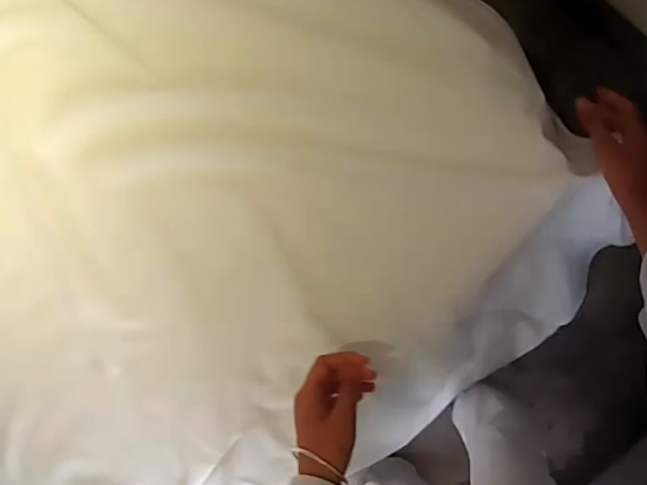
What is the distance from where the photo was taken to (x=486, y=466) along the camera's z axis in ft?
2.294

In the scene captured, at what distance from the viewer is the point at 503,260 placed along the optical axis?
0.521 metres

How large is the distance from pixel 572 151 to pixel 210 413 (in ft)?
1.602

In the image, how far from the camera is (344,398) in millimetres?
484

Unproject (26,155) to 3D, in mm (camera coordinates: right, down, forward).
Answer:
(-361, -118, 605)

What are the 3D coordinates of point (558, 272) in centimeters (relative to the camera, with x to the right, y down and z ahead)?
(34.5, 3.7, 76.5)

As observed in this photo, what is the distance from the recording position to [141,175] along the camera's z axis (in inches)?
22.28

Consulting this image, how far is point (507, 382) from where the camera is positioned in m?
0.925

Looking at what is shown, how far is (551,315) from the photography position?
0.828m

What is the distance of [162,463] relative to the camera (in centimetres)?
65.1

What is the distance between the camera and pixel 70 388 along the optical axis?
654mm

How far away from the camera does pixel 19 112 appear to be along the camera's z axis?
0.598 meters

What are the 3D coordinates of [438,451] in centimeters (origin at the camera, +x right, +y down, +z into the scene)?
(26.7, 48.0, 119.8)
